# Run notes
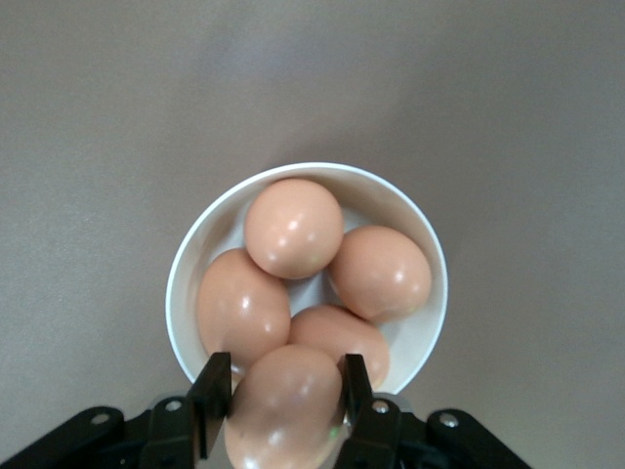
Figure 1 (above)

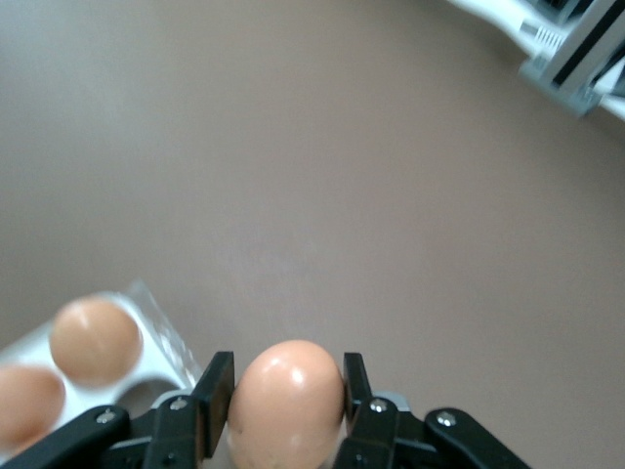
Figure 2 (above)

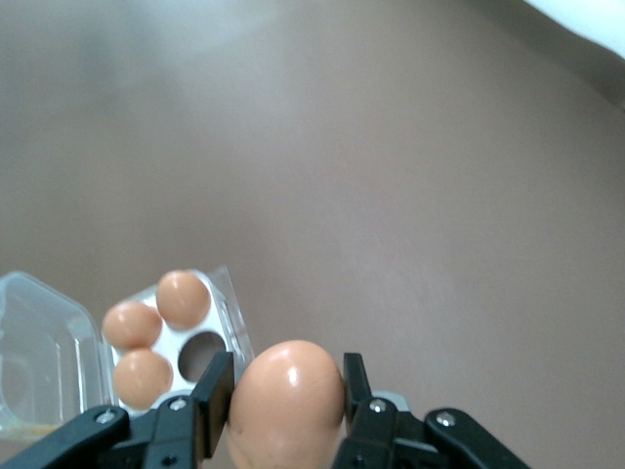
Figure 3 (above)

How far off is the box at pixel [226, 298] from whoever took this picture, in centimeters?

34.9

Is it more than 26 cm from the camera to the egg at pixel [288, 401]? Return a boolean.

False

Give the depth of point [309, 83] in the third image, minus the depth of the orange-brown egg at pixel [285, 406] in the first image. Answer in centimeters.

34.1

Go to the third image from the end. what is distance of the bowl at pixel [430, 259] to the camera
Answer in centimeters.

16.9

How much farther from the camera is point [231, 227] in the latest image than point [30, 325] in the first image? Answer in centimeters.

20.3

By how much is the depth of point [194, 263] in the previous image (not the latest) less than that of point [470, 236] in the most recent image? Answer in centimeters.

6.0

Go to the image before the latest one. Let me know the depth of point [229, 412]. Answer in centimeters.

14.2

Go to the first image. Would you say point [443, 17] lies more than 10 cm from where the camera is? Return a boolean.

True

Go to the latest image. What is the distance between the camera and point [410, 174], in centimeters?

37.7

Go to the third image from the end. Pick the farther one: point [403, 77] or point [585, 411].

point [585, 411]

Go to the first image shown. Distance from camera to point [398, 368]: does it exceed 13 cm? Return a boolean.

True

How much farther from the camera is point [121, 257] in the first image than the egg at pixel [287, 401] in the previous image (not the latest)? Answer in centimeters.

5.3

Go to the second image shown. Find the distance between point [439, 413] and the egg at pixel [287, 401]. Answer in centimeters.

5.2

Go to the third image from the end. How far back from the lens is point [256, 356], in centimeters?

16.1

